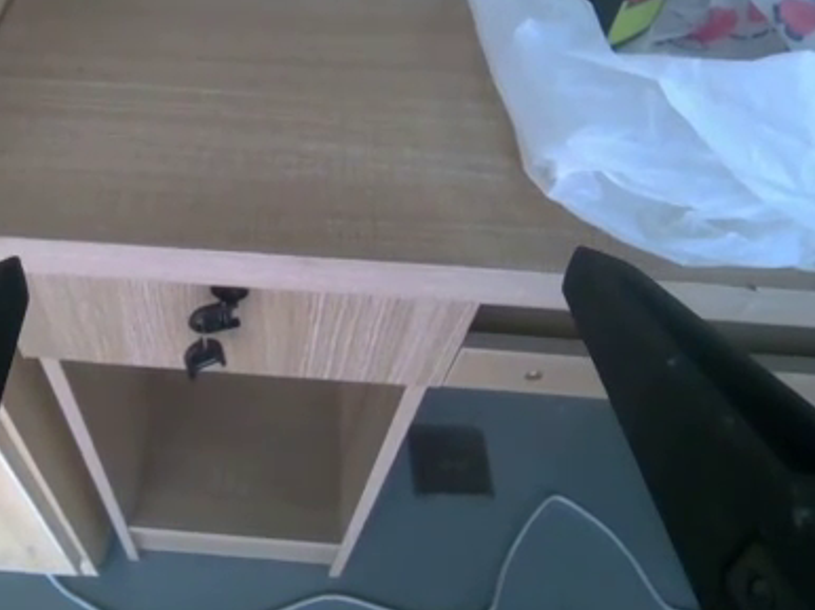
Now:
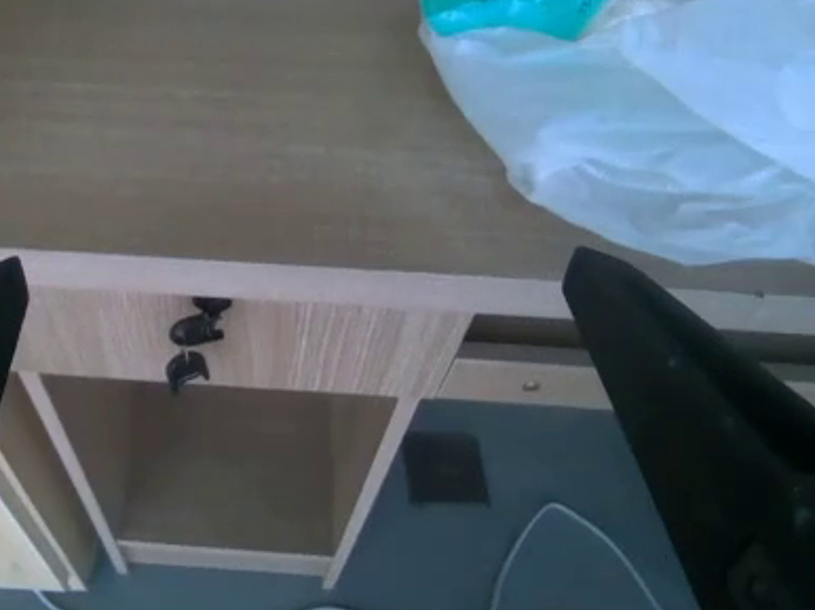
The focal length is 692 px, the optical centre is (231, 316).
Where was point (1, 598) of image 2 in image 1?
[14, 582]
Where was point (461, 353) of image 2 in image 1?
[466, 343]
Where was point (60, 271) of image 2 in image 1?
[85, 261]
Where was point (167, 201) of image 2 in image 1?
[189, 195]
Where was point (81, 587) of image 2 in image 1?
[93, 572]
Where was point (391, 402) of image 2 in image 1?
[399, 389]
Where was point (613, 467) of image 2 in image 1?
[616, 461]
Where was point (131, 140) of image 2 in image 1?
[154, 136]
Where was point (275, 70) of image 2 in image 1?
[291, 70]
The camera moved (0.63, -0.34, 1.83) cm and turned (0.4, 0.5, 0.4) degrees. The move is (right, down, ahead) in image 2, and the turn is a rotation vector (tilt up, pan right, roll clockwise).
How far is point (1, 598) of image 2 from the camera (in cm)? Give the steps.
Match in image 1: (14, 582)
Lens distortion: small
Corrected for the turn = (14, 582) rotated by (-0.4, -0.5, -0.4) degrees = (9, 590)
Shift in x = 9 - 1 = 8 px, too small to triangulate
Depth ≈ 87.1 cm
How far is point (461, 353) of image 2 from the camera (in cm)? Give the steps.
Match in image 1: (466, 343)
Lens distortion: small
Corrected for the turn = (466, 343) rotated by (-0.4, -0.5, -0.4) degrees = (460, 346)
Shift in y = 346 - 353 = -7 px, too small to triangulate
Depth ≈ 41.8 cm
